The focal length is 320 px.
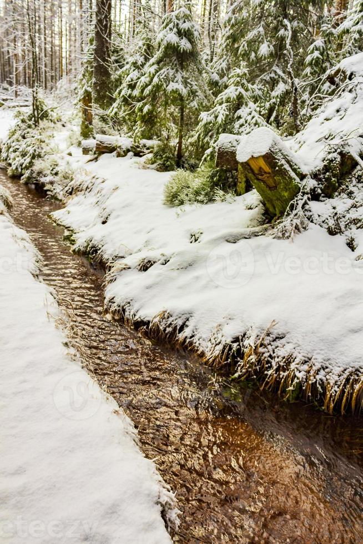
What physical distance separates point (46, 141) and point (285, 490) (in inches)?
627

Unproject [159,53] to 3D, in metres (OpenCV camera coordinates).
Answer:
(-0.64, -6.19, 9.19)

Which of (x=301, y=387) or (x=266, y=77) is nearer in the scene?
(x=301, y=387)

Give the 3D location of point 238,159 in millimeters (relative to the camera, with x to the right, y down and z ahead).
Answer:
(861, -1685, 4863)

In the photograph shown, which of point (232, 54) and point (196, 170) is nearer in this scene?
point (196, 170)

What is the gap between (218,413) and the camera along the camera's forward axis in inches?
143

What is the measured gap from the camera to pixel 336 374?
3447mm

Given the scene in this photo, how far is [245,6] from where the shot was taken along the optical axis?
932cm

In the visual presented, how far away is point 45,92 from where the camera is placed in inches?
853

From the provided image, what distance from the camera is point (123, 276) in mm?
5828

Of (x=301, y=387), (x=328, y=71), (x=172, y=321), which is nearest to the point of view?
(x=301, y=387)

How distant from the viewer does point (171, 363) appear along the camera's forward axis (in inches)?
170

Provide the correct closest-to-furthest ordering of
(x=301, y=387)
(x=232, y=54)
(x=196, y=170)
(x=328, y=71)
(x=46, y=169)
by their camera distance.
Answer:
(x=301, y=387)
(x=328, y=71)
(x=196, y=170)
(x=232, y=54)
(x=46, y=169)

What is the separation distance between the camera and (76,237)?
8039 millimetres

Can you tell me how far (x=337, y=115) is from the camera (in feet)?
19.0

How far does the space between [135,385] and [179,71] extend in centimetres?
895

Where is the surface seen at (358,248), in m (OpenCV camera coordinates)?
(2.57, -0.34, 4.72)

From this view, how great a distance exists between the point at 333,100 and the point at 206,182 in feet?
9.61

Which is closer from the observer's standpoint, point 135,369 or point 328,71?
point 135,369

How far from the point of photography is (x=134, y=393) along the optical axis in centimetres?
379

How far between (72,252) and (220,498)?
6.04m

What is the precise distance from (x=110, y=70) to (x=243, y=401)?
1430cm

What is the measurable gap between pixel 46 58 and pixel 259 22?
112 feet
